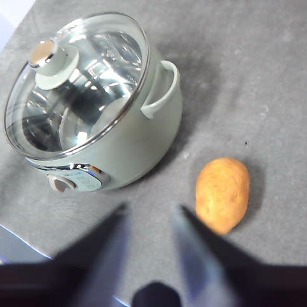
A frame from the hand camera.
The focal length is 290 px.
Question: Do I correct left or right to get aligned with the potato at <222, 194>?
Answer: Right

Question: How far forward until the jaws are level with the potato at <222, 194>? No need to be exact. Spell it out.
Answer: Sixteen centimetres

